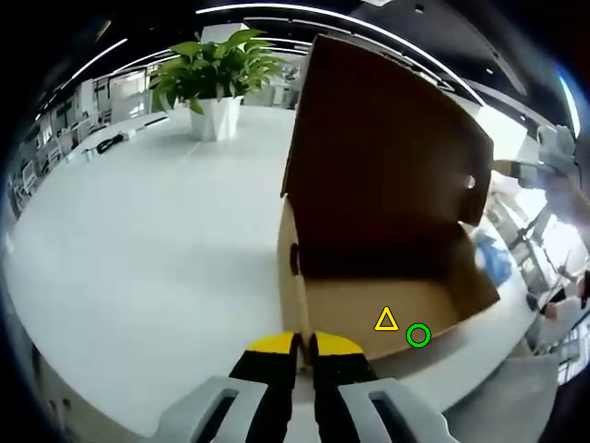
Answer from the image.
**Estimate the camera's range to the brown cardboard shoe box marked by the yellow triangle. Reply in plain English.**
The brown cardboard shoe box marked by the yellow triangle lies at roughly 0.199 metres from the camera.

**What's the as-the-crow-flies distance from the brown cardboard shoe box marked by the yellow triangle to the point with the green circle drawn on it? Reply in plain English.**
The brown cardboard shoe box marked by the yellow triangle and the point with the green circle drawn on it sit about 0.053 metres from each other.

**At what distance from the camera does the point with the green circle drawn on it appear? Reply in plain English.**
The camera is separated from the point with the green circle drawn on it by 0.191 metres.

